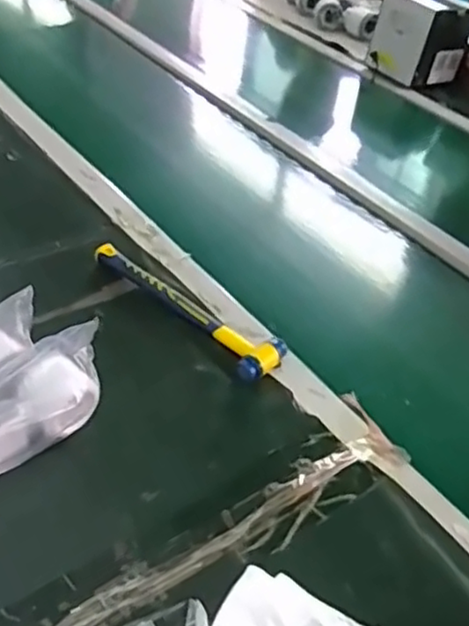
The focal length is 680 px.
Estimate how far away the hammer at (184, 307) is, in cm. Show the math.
Edges: (95, 256), (281, 363)
Actual size across the line of sight ~ 22.8 cm
Apparent size = sqrt((281 - 95)**2 + (363 - 256)**2) = 215 px
Distance = focal length * actual size / apparent size = 680 * 22.8 / 215 = 72.1 cm
